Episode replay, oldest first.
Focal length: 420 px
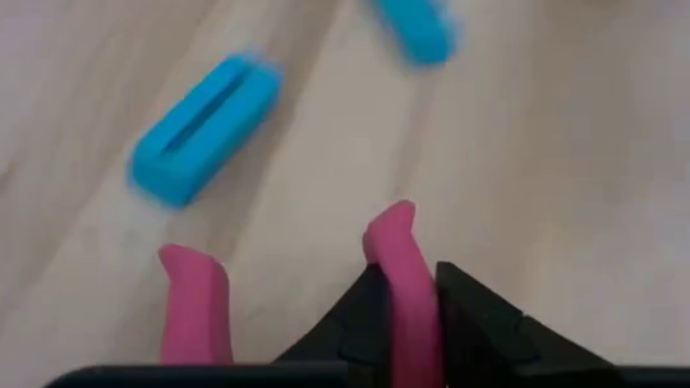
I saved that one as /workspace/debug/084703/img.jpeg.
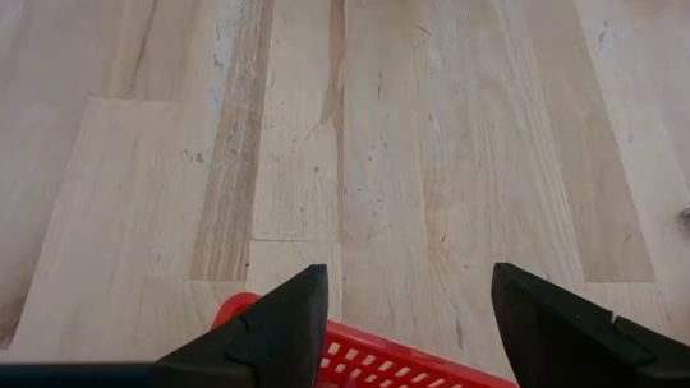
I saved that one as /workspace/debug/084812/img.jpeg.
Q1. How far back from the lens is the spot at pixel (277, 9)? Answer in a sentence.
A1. From the viewpoint of this photo, the spot at pixel (277, 9) is 28.0cm away.

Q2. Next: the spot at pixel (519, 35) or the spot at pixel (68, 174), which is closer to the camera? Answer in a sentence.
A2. Between the spot at pixel (519, 35) and the spot at pixel (68, 174), the lens is nearest to the spot at pixel (68, 174).

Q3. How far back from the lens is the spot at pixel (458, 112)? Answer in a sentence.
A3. From the viewpoint of this photo, the spot at pixel (458, 112) is 26.3cm away.

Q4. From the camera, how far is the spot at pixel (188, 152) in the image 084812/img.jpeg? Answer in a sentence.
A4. The spot at pixel (188, 152) in the image 084812/img.jpeg lies at roughly 22.8cm from the camera.

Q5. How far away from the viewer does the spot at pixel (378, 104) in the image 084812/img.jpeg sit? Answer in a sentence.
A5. The range from the camera to the spot at pixel (378, 104) in the image 084812/img.jpeg is 25.7cm.

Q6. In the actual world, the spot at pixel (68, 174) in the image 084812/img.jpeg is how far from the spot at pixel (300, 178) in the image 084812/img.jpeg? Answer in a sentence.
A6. Going straight from the spot at pixel (68, 174) in the image 084812/img.jpeg to the spot at pixel (300, 178) in the image 084812/img.jpeg covers 11.5cm.

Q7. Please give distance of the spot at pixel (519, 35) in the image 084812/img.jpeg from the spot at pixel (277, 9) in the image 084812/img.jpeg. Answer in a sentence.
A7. The distance from the spot at pixel (519, 35) in the image 084812/img.jpeg to the spot at pixel (277, 9) in the image 084812/img.jpeg is 17.4cm.

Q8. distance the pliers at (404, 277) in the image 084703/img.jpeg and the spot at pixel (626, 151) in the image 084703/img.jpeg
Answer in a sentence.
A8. Going straight from the pliers at (404, 277) in the image 084703/img.jpeg to the spot at pixel (626, 151) in the image 084703/img.jpeg covers 13.9cm.

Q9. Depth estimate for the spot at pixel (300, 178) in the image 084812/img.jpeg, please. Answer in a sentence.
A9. Along the camera's viewing axis, the spot at pixel (300, 178) in the image 084812/img.jpeg is 22.9cm out.

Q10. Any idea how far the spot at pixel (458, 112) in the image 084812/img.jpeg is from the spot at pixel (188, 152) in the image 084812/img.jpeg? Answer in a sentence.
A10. The actual distance between the spot at pixel (458, 112) in the image 084812/img.jpeg and the spot at pixel (188, 152) in the image 084812/img.jpeg is close to 16.2cm.

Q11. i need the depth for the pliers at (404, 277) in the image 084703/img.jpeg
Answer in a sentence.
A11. The distance from the camera to the pliers at (404, 277) in the image 084703/img.jpeg is 9.0cm.

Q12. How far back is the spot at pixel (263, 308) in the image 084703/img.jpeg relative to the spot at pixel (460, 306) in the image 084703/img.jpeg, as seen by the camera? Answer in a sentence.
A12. Subtracting the depth of the spot at pixel (460, 306) in the image 084703/img.jpeg from that of the spot at pixel (263, 308) in the image 084703/img.jpeg gives 4.3cm.

